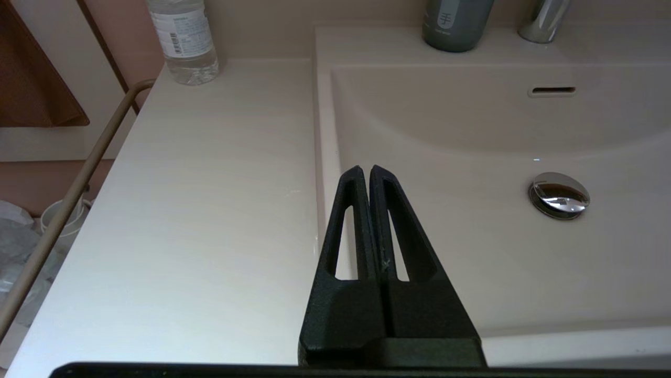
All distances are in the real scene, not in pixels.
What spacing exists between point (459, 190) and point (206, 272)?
0.32 meters

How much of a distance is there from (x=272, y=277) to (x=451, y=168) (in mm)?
296

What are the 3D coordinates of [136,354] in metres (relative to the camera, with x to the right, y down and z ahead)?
(-0.149, 0.119, 0.253)

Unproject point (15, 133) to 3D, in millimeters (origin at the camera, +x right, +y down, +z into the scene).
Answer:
(-567, -111, 599)

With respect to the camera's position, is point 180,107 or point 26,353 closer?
point 26,353

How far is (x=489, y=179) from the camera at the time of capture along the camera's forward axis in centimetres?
46.3

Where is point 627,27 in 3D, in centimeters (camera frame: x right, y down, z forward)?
(42.8, -24.4, 48.8)

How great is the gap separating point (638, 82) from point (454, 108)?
0.794 feet

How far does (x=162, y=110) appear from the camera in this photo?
0.43m

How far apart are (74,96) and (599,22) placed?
0.83m

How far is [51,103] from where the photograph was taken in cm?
53.9

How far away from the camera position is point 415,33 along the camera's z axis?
468mm

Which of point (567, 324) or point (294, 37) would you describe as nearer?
point (567, 324)

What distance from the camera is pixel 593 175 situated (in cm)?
46.2

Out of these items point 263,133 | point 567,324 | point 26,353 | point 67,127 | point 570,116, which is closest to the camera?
point 26,353

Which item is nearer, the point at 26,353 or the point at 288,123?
the point at 26,353

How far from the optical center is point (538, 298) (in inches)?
13.94

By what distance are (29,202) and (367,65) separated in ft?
2.79

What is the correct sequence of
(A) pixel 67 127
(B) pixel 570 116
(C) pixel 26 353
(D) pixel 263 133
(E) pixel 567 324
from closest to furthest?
1. (C) pixel 26 353
2. (E) pixel 567 324
3. (D) pixel 263 133
4. (B) pixel 570 116
5. (A) pixel 67 127

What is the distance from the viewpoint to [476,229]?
40.8 centimetres

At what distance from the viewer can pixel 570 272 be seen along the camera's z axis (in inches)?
14.78

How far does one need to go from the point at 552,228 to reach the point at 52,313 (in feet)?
1.70

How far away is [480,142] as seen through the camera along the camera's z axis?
480mm
